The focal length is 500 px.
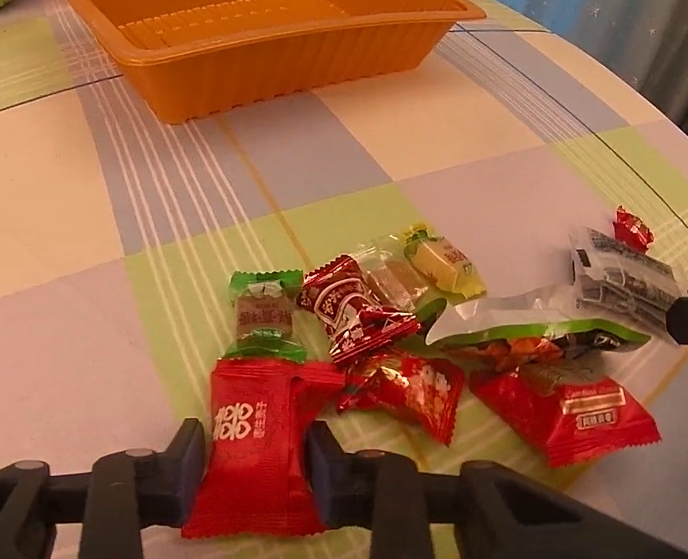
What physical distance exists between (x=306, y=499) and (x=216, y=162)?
0.190 m

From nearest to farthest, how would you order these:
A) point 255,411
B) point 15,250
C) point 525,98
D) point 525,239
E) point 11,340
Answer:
point 255,411 < point 11,340 < point 15,250 < point 525,239 < point 525,98

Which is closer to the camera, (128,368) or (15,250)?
(128,368)

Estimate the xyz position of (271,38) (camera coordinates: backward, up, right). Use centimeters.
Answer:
(-24.3, 12.8, -3.4)

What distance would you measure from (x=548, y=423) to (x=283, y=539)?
0.309ft

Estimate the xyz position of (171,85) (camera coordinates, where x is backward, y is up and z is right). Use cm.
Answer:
(-24.5, 10.6, -8.9)

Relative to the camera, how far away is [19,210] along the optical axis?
0.713 ft

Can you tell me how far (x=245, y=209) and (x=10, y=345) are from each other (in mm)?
128

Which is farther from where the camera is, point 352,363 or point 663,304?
point 663,304

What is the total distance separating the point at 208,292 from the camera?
0.207 m

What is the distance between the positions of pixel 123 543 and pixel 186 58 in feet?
0.724

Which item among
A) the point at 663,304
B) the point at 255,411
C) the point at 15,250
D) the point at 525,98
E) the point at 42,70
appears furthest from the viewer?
the point at 525,98

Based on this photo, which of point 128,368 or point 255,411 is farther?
point 128,368

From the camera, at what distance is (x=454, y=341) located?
0.571ft

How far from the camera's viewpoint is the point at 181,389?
176mm

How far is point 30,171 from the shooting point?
0.237 metres

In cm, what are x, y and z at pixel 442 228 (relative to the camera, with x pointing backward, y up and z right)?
(-25.9, 2.7, 5.1)

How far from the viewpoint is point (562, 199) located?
300mm

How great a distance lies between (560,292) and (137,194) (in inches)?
8.33

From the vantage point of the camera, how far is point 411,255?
0.226m

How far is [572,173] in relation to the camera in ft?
1.063

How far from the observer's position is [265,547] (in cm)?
14.5
